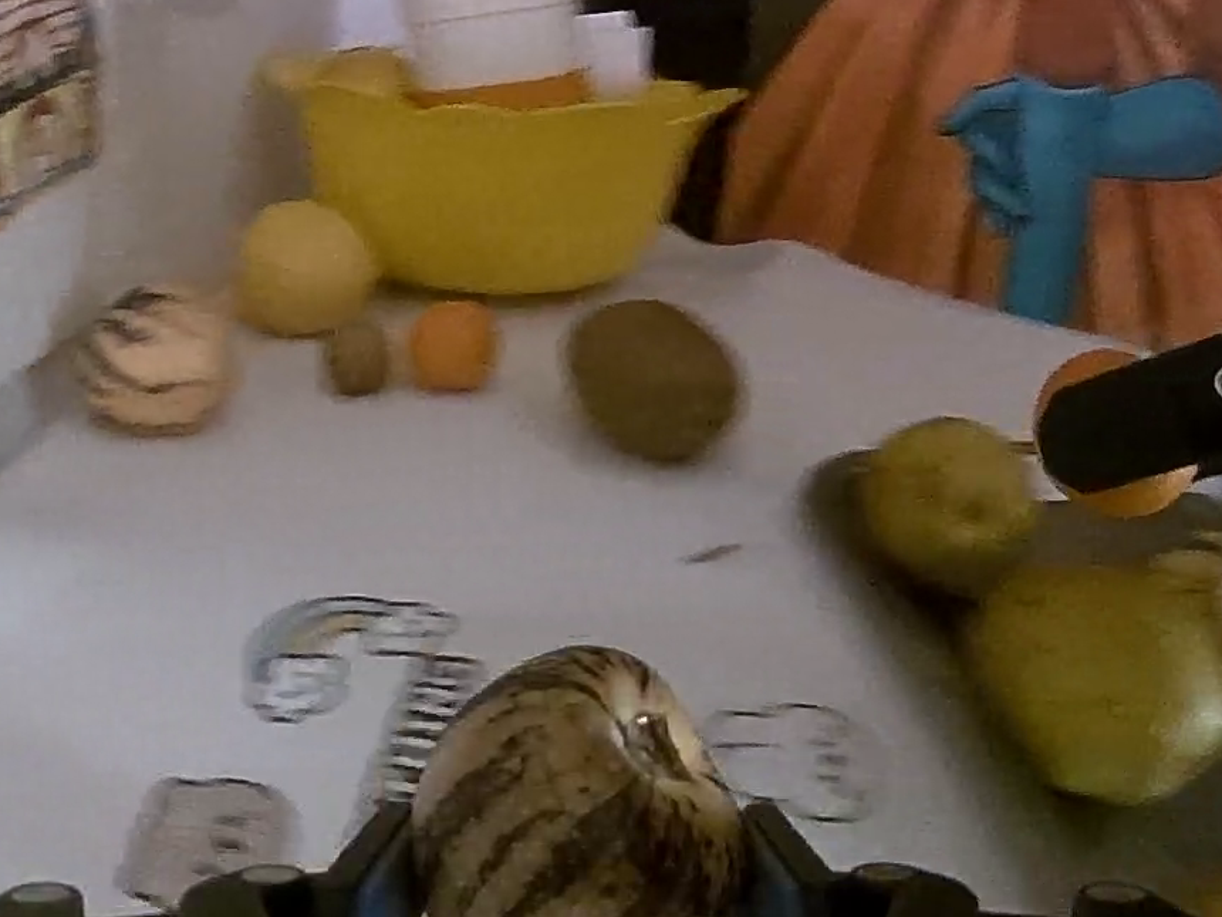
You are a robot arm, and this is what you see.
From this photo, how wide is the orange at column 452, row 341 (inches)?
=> Roughly 1.3 in.
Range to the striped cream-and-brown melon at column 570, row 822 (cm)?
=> Roughly 12.5 cm.
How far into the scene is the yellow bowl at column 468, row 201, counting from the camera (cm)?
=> Roughly 41.2 cm.
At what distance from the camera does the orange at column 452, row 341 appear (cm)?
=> Roughly 37.4 cm.
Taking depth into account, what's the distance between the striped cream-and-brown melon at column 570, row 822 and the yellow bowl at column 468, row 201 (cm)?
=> Roughly 34.3 cm.
